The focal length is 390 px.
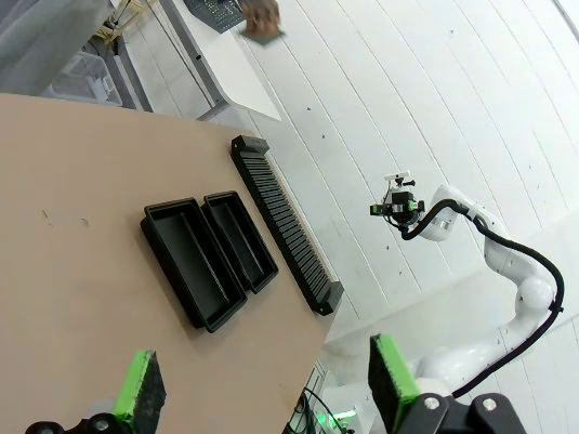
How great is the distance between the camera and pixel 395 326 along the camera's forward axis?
2009 mm

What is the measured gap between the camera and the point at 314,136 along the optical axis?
203.8cm

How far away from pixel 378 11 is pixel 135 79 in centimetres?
153.8

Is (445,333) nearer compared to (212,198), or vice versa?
(212,198)

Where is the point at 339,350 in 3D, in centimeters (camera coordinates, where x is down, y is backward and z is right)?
(74.9, -211.7, 28.5)

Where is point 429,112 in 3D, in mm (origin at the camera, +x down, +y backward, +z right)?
(-528, -1839, 701)

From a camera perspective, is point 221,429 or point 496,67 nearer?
point 221,429

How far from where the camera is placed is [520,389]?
179.3 centimetres

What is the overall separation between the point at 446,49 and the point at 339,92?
0.612m

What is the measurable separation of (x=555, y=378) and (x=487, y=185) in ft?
3.858

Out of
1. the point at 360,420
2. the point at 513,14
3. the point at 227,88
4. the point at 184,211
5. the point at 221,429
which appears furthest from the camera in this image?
the point at 513,14

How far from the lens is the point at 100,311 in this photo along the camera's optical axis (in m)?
0.378

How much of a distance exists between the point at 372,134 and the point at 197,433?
176.0 centimetres

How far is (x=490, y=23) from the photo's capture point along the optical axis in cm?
167.1

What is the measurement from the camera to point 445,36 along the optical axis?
175.6cm

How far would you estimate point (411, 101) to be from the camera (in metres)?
1.857

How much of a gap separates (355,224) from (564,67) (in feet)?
4.700

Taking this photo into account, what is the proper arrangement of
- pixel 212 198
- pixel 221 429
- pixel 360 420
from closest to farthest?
pixel 221 429 < pixel 212 198 < pixel 360 420

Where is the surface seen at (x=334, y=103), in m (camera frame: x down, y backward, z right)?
(-0.593, -1.982, 0.239)

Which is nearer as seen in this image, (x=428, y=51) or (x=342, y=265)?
(x=428, y=51)

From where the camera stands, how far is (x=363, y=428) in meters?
0.989

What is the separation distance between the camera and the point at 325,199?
2.062 m

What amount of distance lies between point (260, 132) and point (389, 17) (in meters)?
0.942
